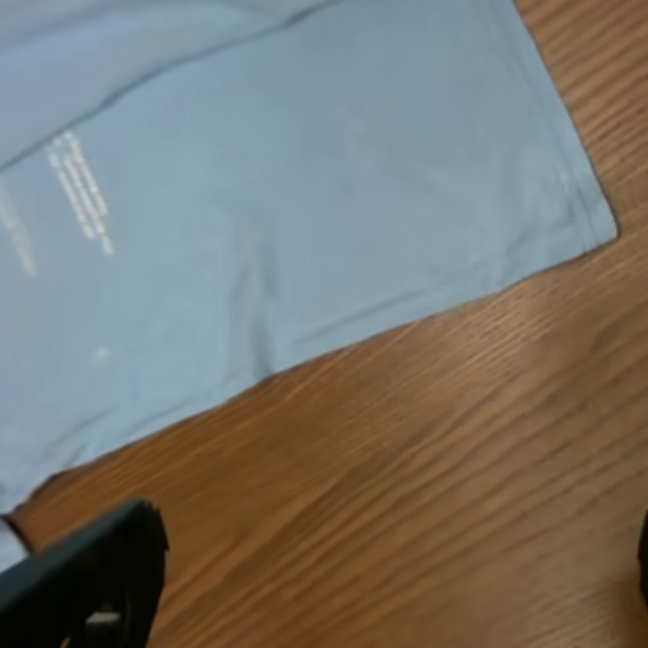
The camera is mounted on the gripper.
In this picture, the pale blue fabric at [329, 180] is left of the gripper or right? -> left
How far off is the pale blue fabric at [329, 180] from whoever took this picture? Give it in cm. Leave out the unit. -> 30.6
